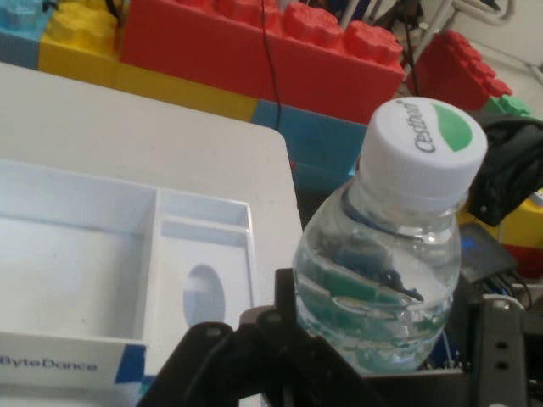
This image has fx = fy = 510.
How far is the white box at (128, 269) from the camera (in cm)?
52.8
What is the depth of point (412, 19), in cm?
289.8
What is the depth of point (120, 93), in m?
0.803
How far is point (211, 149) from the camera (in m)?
0.783
